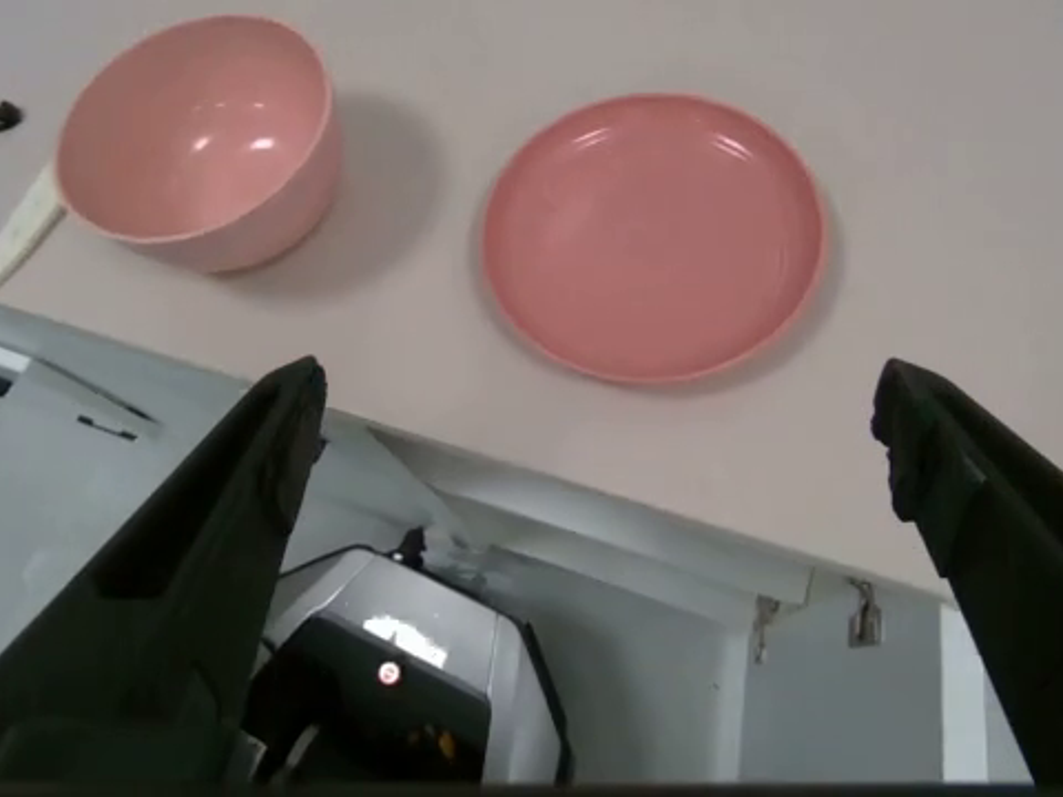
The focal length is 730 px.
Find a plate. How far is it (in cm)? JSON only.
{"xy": [654, 213], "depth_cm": 37.9}
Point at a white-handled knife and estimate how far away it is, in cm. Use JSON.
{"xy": [38, 211], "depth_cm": 43.8}
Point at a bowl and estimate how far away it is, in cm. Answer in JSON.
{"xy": [200, 133], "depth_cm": 41.5}
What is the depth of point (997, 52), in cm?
38.6
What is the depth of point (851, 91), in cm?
39.0
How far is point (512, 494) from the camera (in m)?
0.70
